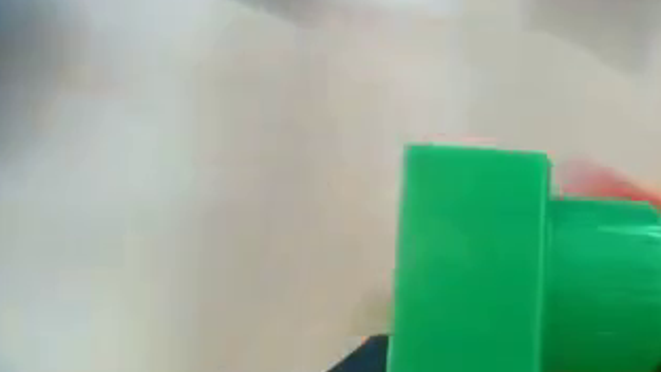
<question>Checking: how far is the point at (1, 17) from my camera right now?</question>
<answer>41.8 cm</answer>
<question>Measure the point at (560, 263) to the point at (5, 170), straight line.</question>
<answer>31.7 cm</answer>
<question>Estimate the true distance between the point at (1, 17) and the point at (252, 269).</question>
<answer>24.2 cm</answer>
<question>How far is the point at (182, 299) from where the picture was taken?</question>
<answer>27.0 cm</answer>
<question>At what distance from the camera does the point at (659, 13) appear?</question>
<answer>26.8 cm</answer>
